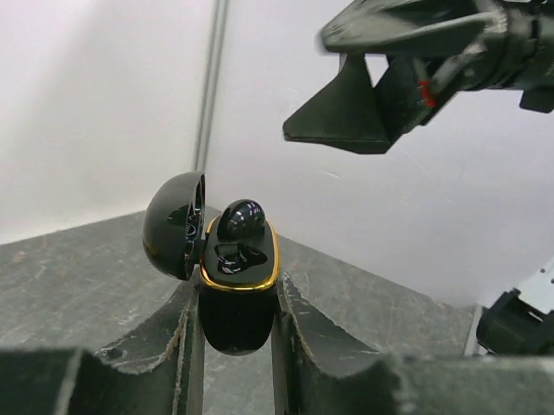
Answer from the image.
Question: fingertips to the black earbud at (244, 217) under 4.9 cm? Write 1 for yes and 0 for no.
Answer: 1

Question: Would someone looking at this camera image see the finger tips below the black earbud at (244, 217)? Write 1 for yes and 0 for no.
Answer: 1

